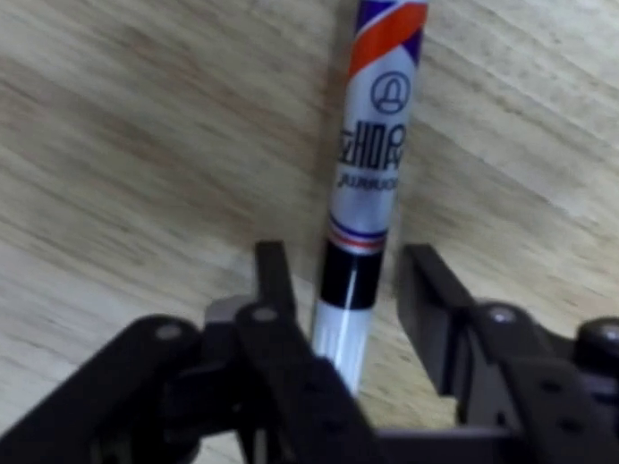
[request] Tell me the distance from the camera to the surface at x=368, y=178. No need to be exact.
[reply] 15 centimeters.
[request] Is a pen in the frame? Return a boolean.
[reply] True
